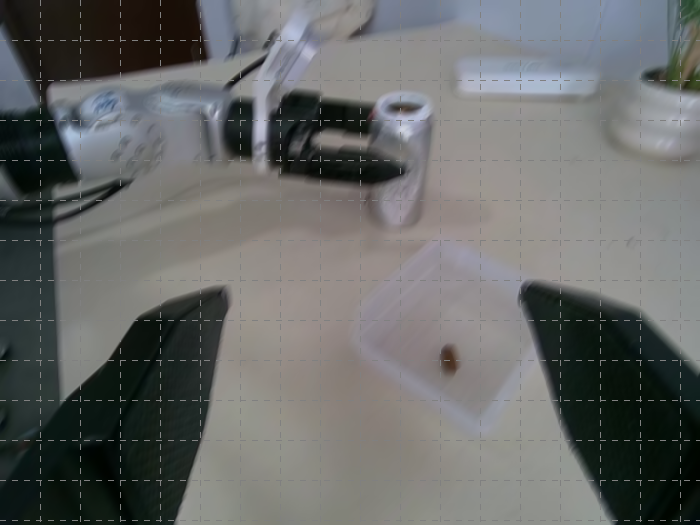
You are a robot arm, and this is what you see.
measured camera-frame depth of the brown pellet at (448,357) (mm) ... 283
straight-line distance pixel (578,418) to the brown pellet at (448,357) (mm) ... 209
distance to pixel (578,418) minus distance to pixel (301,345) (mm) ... -215
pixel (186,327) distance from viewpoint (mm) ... 78
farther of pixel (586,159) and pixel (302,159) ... pixel (586,159)
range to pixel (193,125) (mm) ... 315
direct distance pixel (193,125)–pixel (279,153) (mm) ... 65
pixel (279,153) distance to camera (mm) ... 322
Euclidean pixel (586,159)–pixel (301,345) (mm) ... 403
